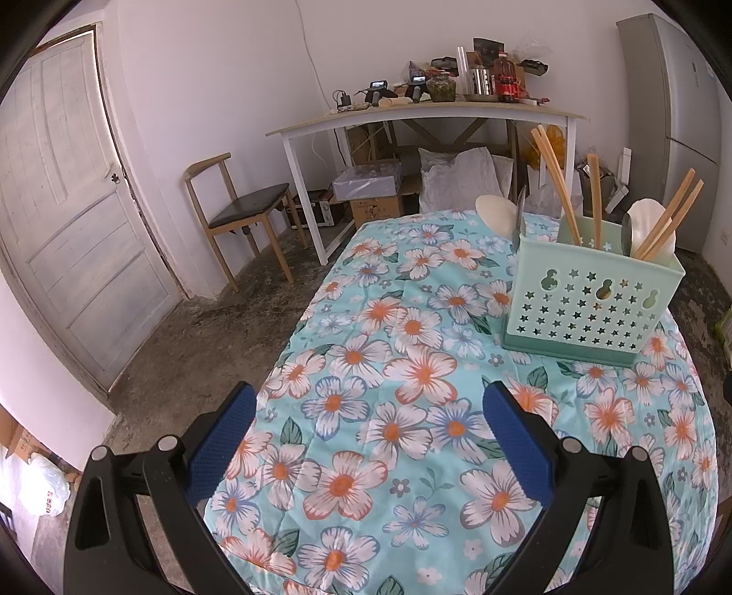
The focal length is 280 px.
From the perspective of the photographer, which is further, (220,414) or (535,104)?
(535,104)

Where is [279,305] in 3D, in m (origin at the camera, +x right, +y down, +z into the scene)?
(-0.399, -0.013, 1.253)

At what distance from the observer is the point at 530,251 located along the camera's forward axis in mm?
203

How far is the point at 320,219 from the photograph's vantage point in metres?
1.77

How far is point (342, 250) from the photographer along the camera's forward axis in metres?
1.52

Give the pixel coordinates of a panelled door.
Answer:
(68, 206)

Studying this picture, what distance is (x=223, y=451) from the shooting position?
0.249 feet

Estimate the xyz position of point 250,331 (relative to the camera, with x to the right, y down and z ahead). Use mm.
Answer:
(-506, 100, 1154)

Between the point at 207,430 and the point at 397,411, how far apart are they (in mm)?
204

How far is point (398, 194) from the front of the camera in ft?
3.99

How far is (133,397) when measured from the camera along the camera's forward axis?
94.9cm

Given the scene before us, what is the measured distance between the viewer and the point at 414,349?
28.2 cm

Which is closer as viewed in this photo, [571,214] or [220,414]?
[220,414]

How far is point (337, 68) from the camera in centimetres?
166.5

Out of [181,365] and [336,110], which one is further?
[336,110]

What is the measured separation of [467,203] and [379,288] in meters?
1.20

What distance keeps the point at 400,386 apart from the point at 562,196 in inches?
9.57

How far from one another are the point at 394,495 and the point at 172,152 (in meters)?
1.64
